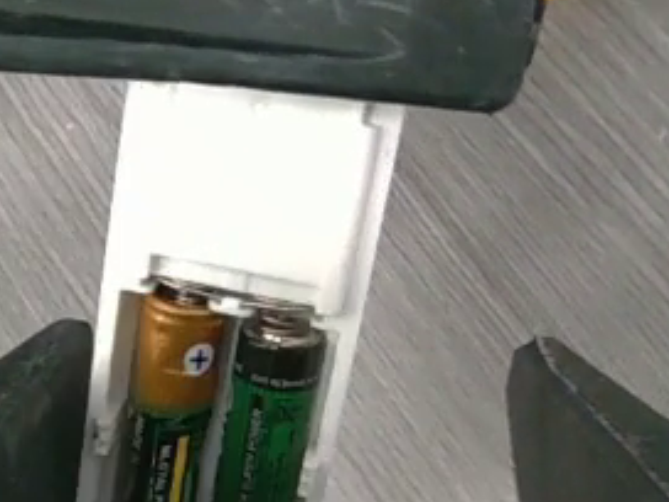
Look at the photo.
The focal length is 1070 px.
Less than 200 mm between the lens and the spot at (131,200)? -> yep
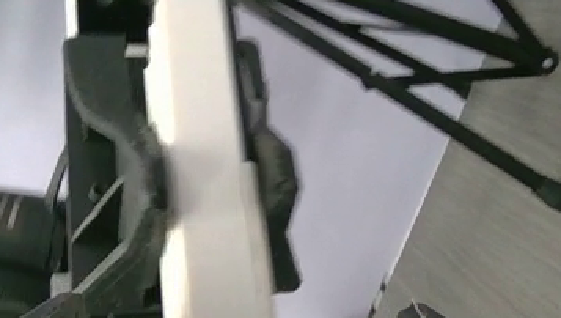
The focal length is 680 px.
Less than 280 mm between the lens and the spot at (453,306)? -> nope
